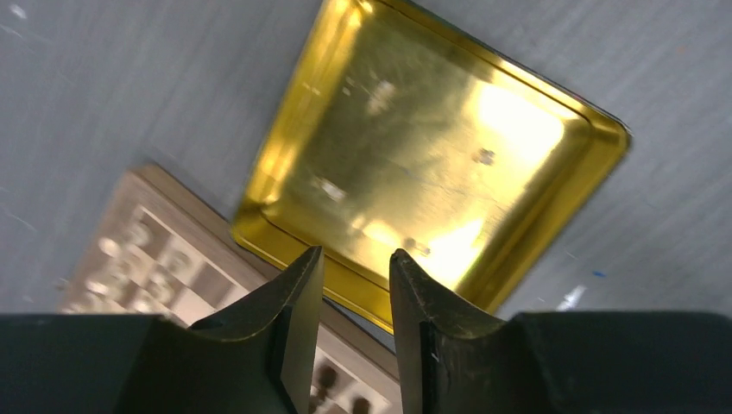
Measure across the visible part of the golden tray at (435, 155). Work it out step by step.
Physical size ≈ 19.1 cm
Edge pixels: (283, 101), (544, 248)
Size in pixels = √((544 − 283)² + (248 − 101)²) = 300 px
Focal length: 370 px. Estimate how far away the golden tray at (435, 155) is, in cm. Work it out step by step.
Distance from the camera = focal length × physical size / size in pixels = 370 × 19.1 / 300 = 23.6 cm
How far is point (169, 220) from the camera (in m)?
0.276
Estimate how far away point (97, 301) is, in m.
0.314
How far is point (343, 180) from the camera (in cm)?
26.5
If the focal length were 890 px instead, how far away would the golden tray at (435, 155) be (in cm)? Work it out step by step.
Distance from the camera = focal length × physical size / size in pixels = 890 × 19.1 / 300 = 56.7 cm
